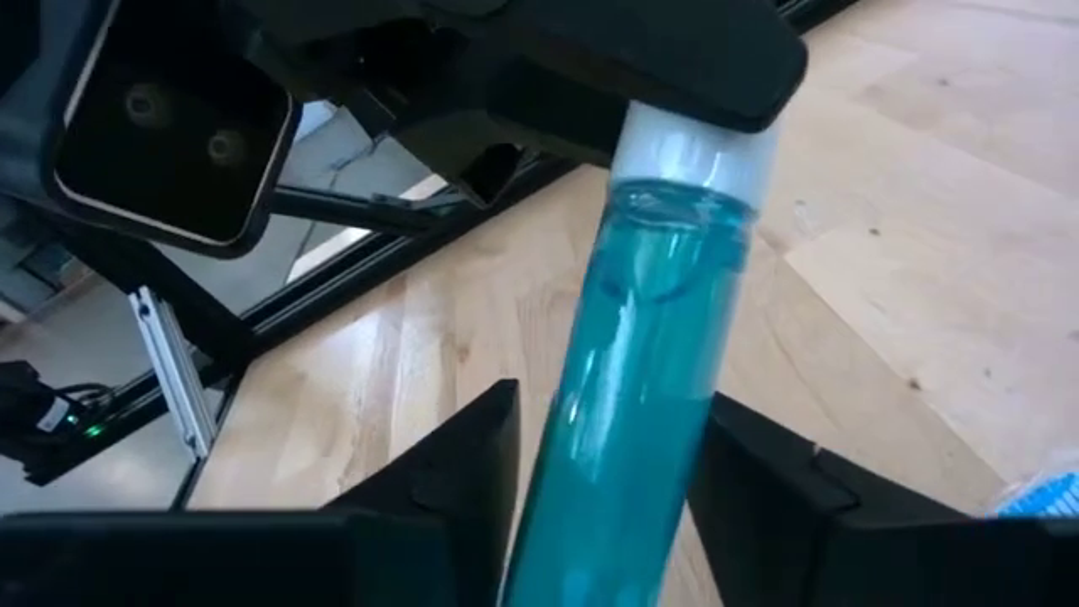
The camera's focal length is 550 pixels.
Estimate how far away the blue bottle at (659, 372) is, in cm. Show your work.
Real size ≈ 2.0 cm
Opposite edges: (568, 349), (714, 386)
Size in pixels = √((714 − 568)² + (386 − 349)²) = 151 px
Depth = focal length × real size ÷ size in pixels = 550 × 2.0 ÷ 151 = 7.3 cm
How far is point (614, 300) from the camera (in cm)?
7.1
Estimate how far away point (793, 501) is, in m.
0.063
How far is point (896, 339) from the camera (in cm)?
20.1
